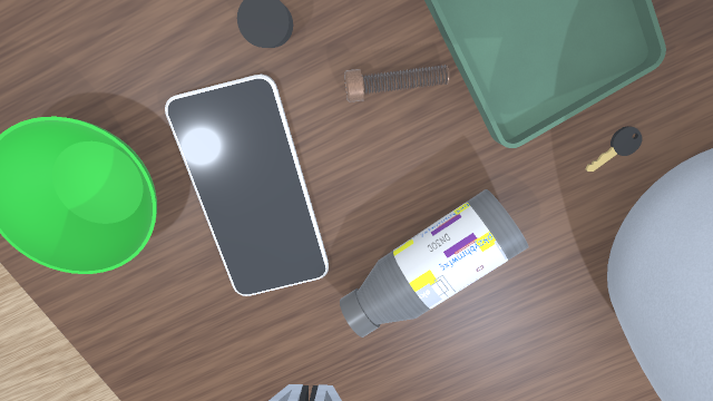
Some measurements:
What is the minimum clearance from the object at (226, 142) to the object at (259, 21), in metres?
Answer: 0.016m
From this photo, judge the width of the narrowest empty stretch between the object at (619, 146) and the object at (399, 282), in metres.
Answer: 0.065m
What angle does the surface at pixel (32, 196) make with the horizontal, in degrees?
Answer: 56°
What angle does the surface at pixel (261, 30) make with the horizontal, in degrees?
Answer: 0°
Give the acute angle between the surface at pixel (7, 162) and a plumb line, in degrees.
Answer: 26°
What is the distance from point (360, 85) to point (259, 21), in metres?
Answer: 0.065m
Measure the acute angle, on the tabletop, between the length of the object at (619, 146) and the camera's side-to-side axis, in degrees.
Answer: 31°
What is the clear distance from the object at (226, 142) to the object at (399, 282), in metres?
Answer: 0.019m
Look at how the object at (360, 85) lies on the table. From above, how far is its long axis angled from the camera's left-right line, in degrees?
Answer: 6°
